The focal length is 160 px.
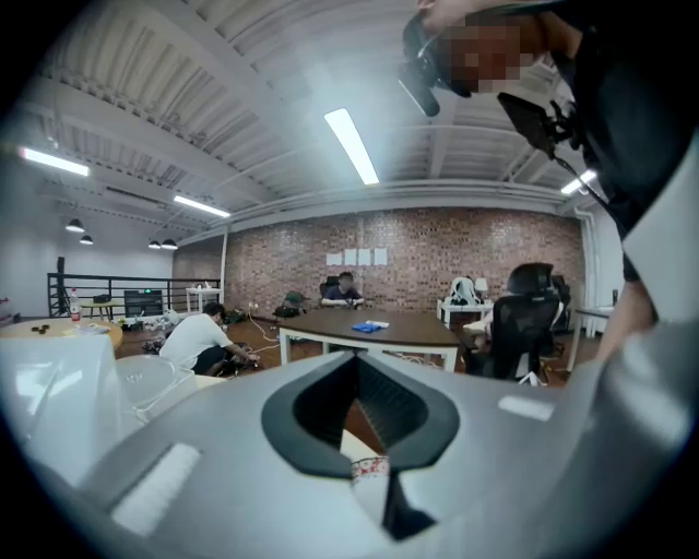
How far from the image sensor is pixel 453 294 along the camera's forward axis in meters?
2.036

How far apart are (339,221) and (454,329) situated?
2.756m

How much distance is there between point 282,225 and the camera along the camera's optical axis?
11.185 feet

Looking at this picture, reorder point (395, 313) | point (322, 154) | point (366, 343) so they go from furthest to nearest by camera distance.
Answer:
1. point (322, 154)
2. point (395, 313)
3. point (366, 343)

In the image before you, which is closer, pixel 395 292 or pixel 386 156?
pixel 386 156

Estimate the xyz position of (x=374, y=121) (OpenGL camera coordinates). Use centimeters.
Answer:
(27.2, 177.0, -153.2)

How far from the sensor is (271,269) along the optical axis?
341.5 centimetres

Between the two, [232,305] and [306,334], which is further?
[232,305]

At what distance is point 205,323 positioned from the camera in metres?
1.147

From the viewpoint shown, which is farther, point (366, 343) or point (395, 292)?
point (395, 292)

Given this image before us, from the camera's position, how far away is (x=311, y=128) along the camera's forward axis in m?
1.627

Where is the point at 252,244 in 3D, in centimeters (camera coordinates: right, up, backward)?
(-236.7, 68.9, -363.6)

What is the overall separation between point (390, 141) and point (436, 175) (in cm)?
88.4

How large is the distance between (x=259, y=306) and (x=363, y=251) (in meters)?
2.628

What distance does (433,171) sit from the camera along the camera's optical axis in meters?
2.107

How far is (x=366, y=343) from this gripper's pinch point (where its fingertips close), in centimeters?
83.2

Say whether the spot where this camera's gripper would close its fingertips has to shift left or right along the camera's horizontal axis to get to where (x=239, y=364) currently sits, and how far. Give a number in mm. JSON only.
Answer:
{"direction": "left", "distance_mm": 1213}

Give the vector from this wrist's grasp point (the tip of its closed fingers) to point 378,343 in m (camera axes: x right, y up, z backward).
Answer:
(0.141, -0.330, -0.735)

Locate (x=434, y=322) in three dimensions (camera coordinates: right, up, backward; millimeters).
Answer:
(631, -381, -1149)

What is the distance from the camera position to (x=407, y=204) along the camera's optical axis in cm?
270.0

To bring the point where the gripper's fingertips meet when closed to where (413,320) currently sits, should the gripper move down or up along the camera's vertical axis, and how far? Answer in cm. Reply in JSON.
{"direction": "down", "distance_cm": 32.6}

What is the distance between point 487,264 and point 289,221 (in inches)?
151.66

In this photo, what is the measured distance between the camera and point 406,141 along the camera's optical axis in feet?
5.956

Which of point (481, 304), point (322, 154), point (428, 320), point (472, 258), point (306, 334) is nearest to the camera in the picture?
point (306, 334)

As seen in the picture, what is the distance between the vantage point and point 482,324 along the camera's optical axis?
1669 mm

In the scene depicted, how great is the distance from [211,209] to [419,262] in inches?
152.15

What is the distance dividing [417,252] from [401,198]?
1.022 m
